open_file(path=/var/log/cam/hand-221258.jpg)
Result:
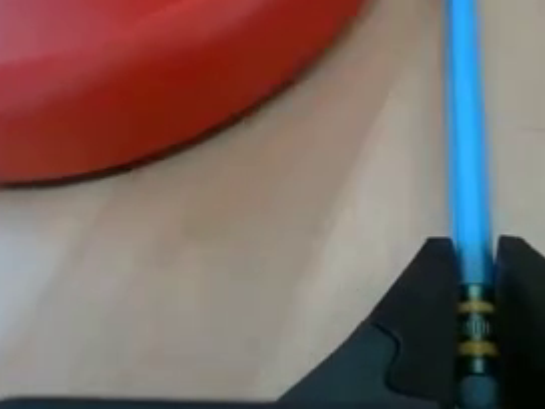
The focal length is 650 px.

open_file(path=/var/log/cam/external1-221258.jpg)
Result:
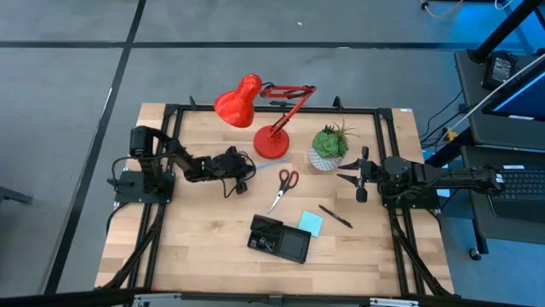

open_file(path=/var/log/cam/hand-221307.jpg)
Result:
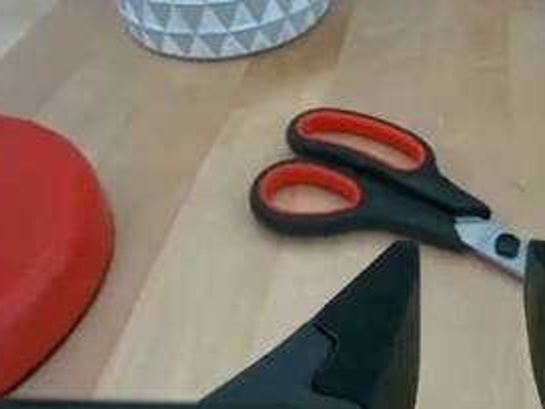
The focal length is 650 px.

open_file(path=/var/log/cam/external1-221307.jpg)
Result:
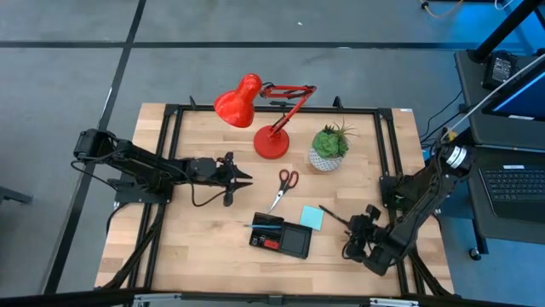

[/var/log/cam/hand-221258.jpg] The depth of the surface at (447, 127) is 5.0 inches.
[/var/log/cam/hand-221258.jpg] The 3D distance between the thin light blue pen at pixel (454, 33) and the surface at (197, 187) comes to 2.5 inches.
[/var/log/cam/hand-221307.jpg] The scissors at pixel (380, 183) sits 10.6 inches from the camera.
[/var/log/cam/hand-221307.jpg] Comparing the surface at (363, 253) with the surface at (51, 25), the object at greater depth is the surface at (51, 25).
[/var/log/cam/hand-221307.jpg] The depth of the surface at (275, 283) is 9.9 inches.
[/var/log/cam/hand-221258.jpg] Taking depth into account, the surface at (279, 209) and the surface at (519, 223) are 1.8 inches apart.
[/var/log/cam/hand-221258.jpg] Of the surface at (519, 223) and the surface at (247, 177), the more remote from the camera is the surface at (247, 177).
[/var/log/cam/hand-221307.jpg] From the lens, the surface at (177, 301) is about 9.9 inches away.
